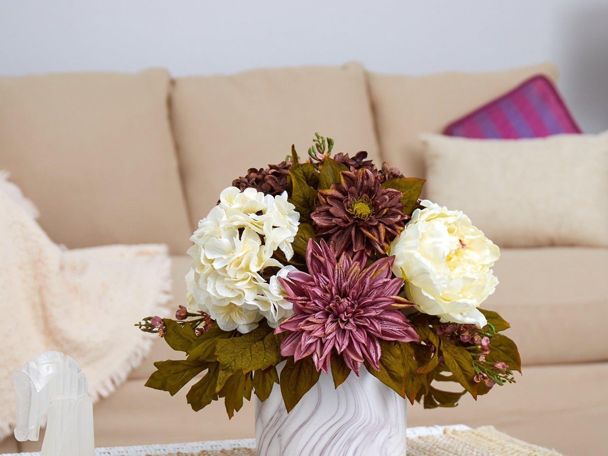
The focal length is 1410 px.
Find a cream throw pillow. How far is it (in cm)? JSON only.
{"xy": [528, 187], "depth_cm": 405.4}
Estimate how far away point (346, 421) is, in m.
2.18
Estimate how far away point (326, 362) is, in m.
2.11
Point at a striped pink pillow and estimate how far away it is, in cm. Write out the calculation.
Pixel: (518, 114)
Edge pixels: (443, 130), (566, 107)
Apparent size = √((566 - 443)² + (130 - 107)²) = 125 px
Physical size ≈ 38.2 cm
Depth = focal length × physical size / apparent size = 1410 × 38.2 / 125 = 430.9 cm
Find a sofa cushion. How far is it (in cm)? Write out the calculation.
Pixel: (264, 121)
Edge pixels: (177, 145), (366, 94)
Apparent size = √((366 - 177)² + (145 - 94)²) = 196 px
Physical size ≈ 57.5 cm
Depth = focal length × physical size / apparent size = 1410 × 57.5 / 196 = 413.6 cm
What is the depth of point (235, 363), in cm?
213.2
